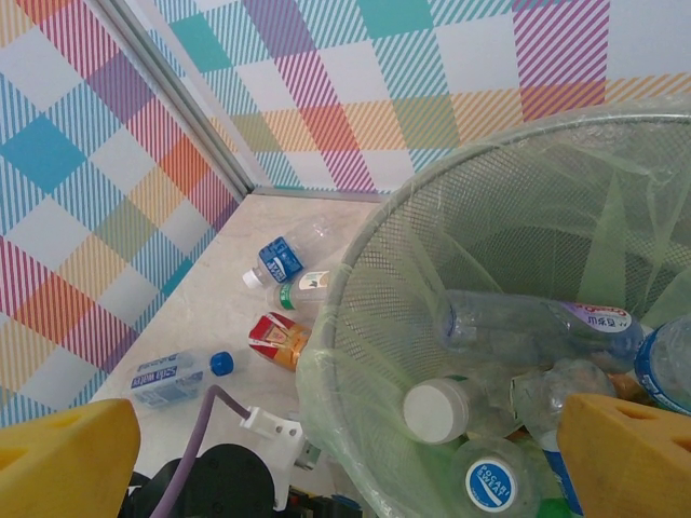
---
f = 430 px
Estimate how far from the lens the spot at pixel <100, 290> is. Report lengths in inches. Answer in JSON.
{"answer_in": 29.3}
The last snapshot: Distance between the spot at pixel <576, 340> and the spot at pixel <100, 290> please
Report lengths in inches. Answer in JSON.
{"answer_in": 29.1}
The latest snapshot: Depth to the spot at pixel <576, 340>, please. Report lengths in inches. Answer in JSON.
{"answer_in": 12.3}
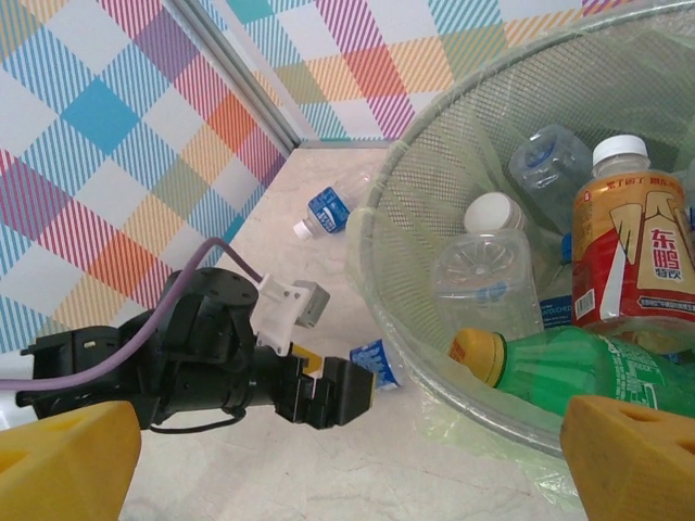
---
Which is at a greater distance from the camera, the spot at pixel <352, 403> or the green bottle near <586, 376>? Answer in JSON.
{"answer": "spot at pixel <352, 403>"}
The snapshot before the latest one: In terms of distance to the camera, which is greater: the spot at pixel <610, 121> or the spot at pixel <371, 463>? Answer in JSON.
{"answer": "spot at pixel <610, 121>"}
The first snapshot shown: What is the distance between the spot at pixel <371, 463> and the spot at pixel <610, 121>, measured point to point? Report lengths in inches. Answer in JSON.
{"answer_in": 9.2}
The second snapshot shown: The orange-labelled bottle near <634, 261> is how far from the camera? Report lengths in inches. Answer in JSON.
{"answer_in": 8.7}
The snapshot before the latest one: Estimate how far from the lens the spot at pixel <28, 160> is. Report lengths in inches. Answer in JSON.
{"answer_in": 24.8}
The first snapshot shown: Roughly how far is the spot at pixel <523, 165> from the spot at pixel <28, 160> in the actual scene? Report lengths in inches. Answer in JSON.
{"answer_in": 27.2}
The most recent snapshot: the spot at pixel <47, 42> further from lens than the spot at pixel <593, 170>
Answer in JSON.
{"answer": true}
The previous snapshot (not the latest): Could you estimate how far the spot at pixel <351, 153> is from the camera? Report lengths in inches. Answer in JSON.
{"answer_in": 28.6}
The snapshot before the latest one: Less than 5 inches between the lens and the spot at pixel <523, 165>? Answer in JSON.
{"answer": false}
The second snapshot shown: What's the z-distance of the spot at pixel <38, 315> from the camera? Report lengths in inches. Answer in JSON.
{"answer_in": 26.0}
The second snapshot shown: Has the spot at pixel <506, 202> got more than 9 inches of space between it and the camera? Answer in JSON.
{"answer": true}
